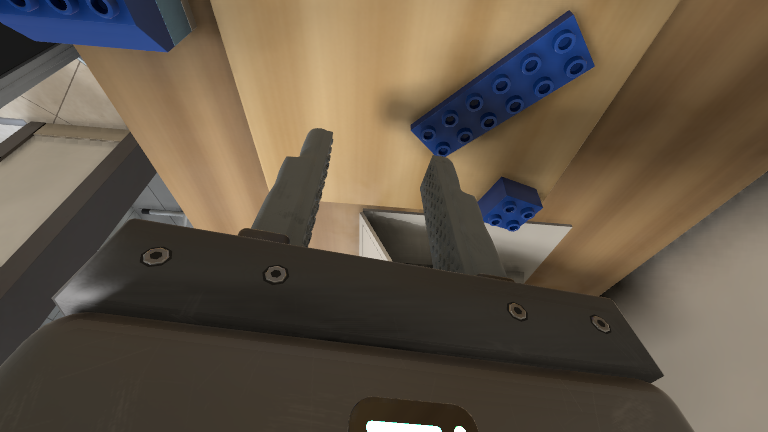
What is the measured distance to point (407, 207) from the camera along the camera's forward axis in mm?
259

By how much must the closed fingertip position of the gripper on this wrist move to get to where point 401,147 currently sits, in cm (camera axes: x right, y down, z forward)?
(1.4, -2.0, 6.2)

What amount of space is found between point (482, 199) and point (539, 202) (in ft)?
0.13

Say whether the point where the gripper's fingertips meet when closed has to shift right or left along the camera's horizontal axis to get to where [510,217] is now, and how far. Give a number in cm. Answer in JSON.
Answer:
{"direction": "right", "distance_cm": 9.7}

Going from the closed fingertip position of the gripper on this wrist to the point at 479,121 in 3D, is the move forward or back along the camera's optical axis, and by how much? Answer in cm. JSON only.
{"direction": "forward", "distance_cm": 3.7}

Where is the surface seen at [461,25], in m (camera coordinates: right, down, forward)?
(0.038, -0.094, 0.154)

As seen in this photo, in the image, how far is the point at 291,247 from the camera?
0.07 metres

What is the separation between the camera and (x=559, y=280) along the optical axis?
362 mm

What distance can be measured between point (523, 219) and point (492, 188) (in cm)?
3.3

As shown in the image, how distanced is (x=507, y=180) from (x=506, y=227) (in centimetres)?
3.8

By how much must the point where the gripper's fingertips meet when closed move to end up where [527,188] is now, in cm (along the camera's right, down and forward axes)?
(10.8, 0.6, 8.1)

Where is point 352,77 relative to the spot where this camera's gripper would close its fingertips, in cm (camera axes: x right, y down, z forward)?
(-1.6, -5.2, 2.6)

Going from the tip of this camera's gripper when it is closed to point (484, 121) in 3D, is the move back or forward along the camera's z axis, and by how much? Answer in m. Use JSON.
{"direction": "forward", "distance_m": 0.032}

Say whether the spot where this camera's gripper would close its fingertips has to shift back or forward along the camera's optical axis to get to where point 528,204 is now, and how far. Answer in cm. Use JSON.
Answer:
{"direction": "forward", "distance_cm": 7.1}

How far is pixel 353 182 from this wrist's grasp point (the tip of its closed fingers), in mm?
92

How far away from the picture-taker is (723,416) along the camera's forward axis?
25.8cm

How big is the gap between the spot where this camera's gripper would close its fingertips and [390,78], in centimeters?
5.8

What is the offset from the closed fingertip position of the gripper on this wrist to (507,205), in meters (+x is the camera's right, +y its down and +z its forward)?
(0.088, 0.019, 0.068)

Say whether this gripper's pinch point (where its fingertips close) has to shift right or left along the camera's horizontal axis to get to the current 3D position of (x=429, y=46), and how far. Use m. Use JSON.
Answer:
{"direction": "right", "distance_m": 0.026}

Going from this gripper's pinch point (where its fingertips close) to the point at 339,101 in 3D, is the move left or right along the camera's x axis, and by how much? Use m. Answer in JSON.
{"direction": "left", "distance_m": 0.025}
